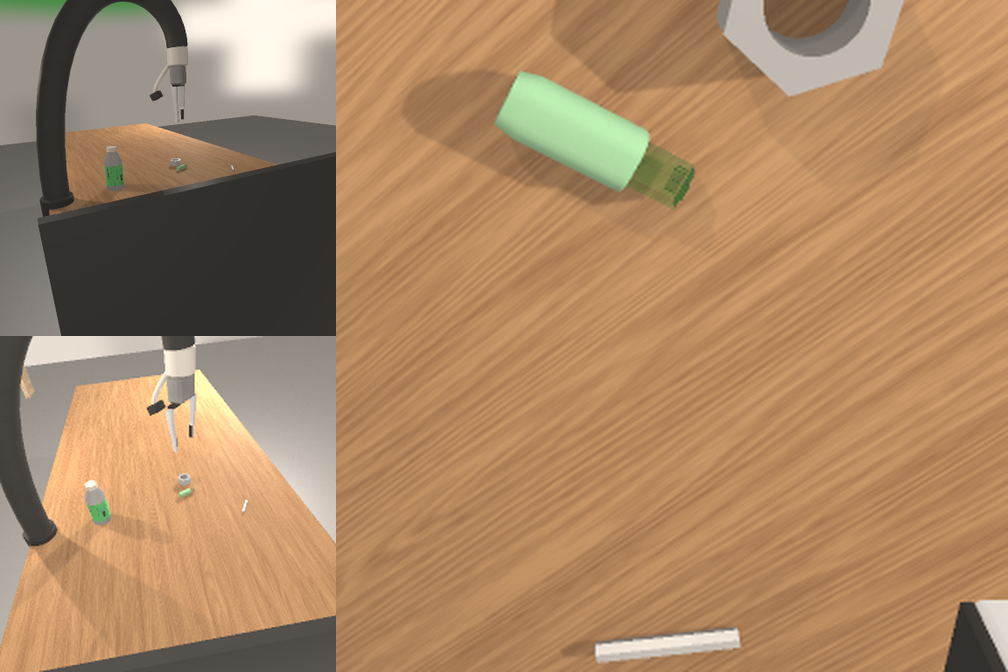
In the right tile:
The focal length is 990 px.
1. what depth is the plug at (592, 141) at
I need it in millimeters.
248mm
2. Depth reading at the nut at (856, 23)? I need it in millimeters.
237mm
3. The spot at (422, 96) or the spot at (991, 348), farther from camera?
the spot at (991, 348)
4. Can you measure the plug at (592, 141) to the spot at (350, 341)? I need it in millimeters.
100mm
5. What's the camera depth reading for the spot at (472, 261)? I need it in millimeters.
277mm
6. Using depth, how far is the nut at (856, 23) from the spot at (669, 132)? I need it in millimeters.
55mm
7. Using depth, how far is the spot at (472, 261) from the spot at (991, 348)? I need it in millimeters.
154mm
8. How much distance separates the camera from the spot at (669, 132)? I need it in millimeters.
262mm
